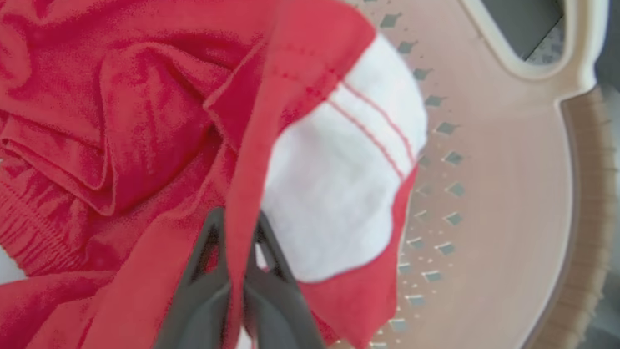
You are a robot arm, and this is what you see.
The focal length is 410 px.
Q: What's the 3D distance pixel (459,78) to pixel (456,65)?
A: 5mm
Q: Tell me which of pixel (456,65) and pixel (566,322) is more distant from the lens.
A: pixel (456,65)
Q: distance camera pixel (459,78)
A: 166mm
Q: Can you measure pixel (600,260) to pixel (488,253)?
A: 34mm
Q: Would pixel (488,253) be farther from the viewpoint than pixel (600,260)? Return a boolean.
A: true
Q: Find the depth of pixel (193,147).
A: 153mm
